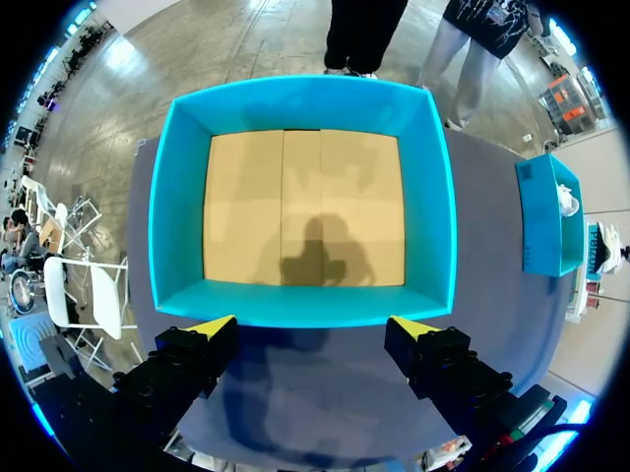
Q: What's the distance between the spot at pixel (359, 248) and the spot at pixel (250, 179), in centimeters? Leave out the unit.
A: 21.8
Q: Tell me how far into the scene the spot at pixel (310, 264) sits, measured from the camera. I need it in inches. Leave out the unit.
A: 13.3
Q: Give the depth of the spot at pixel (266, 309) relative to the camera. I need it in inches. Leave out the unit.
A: 9.1
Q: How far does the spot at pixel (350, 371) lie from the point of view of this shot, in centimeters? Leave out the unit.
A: 34.3
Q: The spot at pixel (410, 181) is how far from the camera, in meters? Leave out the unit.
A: 0.306
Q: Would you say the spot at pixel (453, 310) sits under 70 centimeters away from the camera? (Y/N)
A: Y
